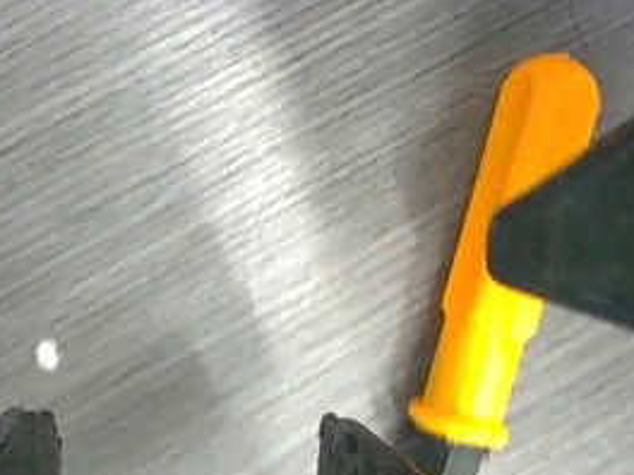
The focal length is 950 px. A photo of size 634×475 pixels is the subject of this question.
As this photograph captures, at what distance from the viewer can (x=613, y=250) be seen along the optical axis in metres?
0.15

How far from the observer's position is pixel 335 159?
0.583ft

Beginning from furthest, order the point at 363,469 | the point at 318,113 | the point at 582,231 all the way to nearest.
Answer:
the point at 318,113
the point at 582,231
the point at 363,469

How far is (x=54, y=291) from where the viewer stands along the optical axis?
0.16m

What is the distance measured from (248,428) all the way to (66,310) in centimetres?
4.2

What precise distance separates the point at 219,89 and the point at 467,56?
4.9cm

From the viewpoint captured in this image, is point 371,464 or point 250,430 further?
point 250,430

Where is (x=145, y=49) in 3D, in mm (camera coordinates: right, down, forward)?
(-29, -32, 162)

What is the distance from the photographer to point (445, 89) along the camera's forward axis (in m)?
0.18

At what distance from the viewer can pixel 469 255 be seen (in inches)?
7.17

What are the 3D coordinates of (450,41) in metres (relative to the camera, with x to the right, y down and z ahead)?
(0.024, -0.036, 0.184)

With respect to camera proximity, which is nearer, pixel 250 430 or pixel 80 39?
pixel 80 39

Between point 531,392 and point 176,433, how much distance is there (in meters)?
0.08

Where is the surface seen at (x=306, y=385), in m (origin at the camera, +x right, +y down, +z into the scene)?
(-0.002, 0.029, 0.182)

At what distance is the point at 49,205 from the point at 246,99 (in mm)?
39

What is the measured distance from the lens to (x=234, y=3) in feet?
0.55

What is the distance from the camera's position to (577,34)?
194 mm

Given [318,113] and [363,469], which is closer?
[363,469]

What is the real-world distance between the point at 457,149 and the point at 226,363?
0.198 feet

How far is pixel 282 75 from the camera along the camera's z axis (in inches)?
6.76

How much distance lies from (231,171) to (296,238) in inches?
0.70

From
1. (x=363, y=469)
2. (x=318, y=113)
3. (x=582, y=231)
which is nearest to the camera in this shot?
(x=363, y=469)

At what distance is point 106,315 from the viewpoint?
165 millimetres
